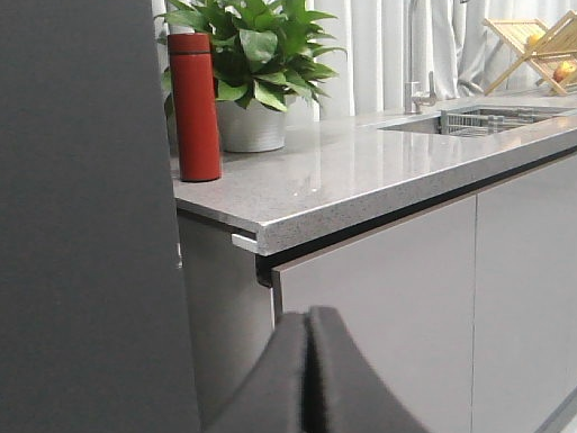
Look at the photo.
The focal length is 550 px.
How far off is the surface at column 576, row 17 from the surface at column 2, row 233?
distance from the surface at column 2, row 233 to the surface at column 576, row 17 is roughly 194.0 cm
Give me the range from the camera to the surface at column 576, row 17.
The surface at column 576, row 17 has a depth from the camera of 181.4 cm.
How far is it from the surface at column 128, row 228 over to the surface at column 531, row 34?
The actual distance between the surface at column 128, row 228 and the surface at column 531, row 34 is close to 210.2 cm.
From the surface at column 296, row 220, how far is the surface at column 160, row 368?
The segment joining the surface at column 296, row 220 and the surface at column 160, row 368 has a length of 22.9 cm.
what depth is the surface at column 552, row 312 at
The depth at the surface at column 552, row 312 is 129.3 cm.
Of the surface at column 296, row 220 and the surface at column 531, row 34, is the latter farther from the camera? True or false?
True.
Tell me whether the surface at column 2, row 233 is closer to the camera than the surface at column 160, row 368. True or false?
True.
